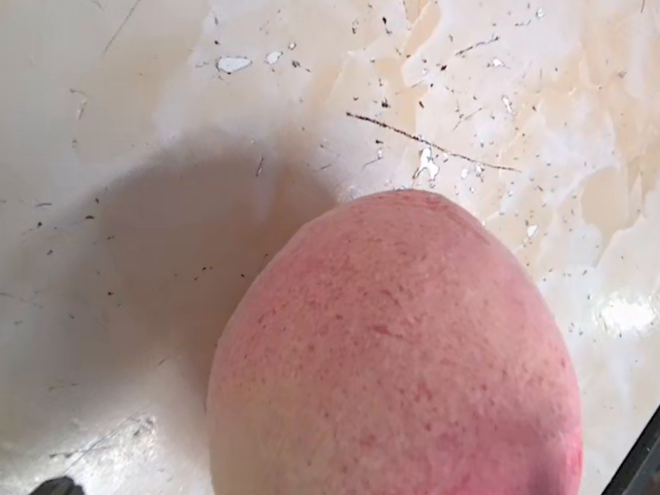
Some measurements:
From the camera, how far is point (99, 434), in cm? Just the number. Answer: 14.0
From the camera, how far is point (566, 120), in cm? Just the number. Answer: 20.7
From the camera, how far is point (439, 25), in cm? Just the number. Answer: 17.5
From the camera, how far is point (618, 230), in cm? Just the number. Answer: 22.8
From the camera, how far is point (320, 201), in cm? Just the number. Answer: 16.1
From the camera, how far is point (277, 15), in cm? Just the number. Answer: 14.9
